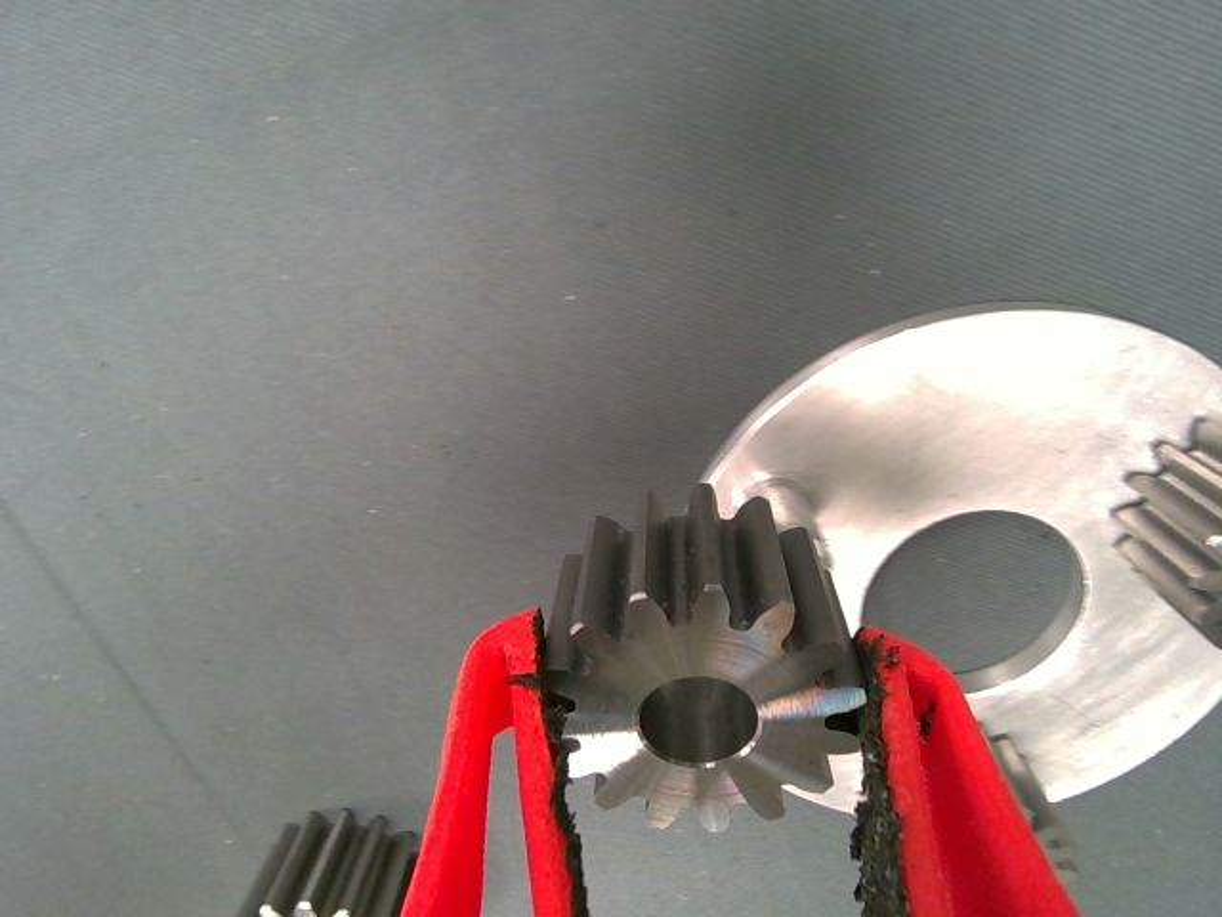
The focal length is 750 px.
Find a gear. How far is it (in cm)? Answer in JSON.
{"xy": [701, 658], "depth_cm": 8.6}
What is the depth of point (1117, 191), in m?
0.145
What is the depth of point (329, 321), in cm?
16.0
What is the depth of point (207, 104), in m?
0.144
